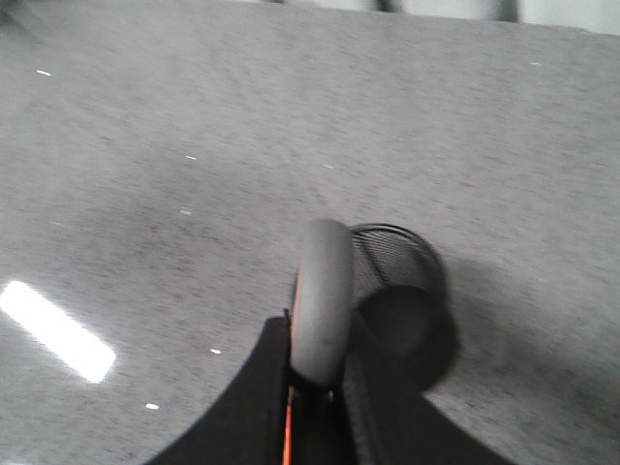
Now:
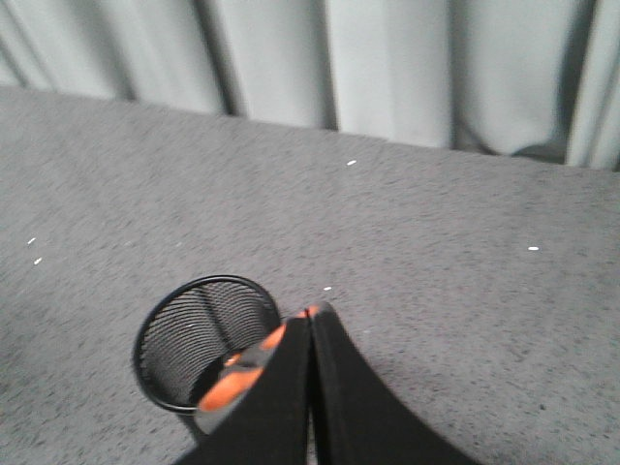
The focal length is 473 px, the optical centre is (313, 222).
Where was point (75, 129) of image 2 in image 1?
[225, 37]
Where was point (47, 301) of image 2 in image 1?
[211, 219]
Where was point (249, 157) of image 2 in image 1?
[405, 62]
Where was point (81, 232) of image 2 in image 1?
[237, 150]
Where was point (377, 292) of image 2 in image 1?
[559, 233]
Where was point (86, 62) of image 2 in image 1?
out of view
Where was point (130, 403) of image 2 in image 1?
hidden
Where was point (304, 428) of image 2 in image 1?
on the gripper
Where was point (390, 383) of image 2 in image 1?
[570, 343]
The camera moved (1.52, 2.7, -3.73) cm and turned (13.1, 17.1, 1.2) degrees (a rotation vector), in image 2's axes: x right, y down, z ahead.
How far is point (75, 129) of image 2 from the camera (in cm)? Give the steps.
Same point in image 1: (225, 37)
Lens distortion: small
Without the rotation = (225, 37) rotated by (-13.1, -17.1, -1.2) degrees = (73, 145)
Disparity in y = 145 − 129 = 16 px
Pixels from centre = 145 − 222 = -77 px
Depth = (focal length × move down − pixels from centre × move ahead) ÷ disparity = (473 × 2.7 − (-77) × (-3.73)) ÷ 16 = (1277.1 − 287.21) ÷ 16 = 989.89 ÷ 16 = 61.9 cm
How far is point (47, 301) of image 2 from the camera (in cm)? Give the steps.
Same point in image 1: (211, 219)
Lens distortion: small
Without the rotation = (211, 219) rotated by (-13.1, -17.1, -1.2) degrees = (43, 340)
Disparity in y = 340 − 301 = 39 px
Pixels from centre = 340 − 222 = 118 px
Depth = (focal length × move down − pixels from centre × move ahead) ÷ disparity = (473 × 2.7 − 118 × (-3.73)) ÷ 39 = (1277.1 − (-440.14)) ÷ 39 = 1717.24 ÷ 39 = 44.0 cm
